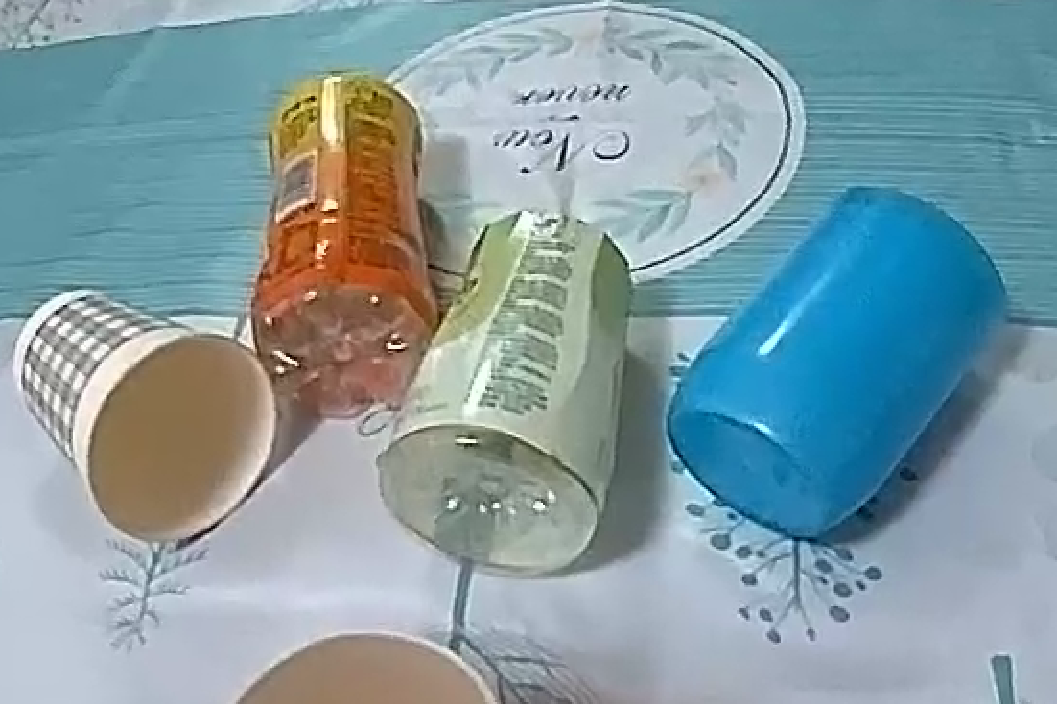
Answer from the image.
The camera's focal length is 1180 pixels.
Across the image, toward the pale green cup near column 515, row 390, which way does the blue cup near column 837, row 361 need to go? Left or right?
left
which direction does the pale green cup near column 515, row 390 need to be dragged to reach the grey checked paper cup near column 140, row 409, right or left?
left
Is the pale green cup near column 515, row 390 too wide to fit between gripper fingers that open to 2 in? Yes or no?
yes
